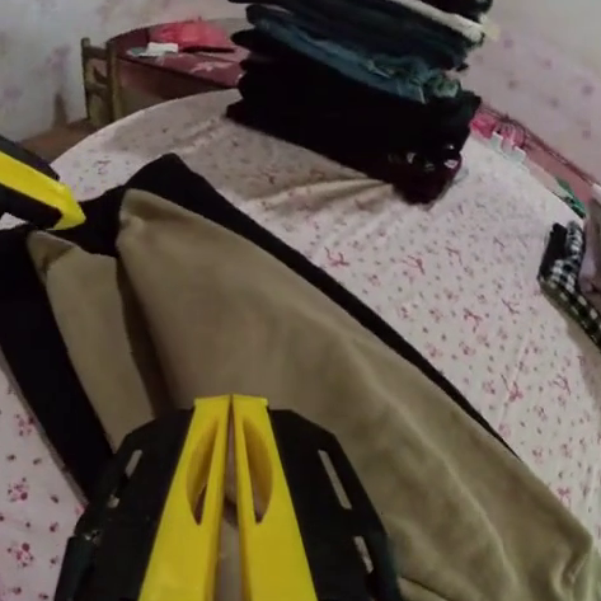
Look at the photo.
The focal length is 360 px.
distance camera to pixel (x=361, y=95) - 0.637 m
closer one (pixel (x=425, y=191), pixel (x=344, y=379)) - Pixel (x=344, y=379)
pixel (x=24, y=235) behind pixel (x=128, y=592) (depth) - 0.308 m
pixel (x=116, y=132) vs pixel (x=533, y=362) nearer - Pixel (x=533, y=362)
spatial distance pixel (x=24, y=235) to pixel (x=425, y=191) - 0.669 m
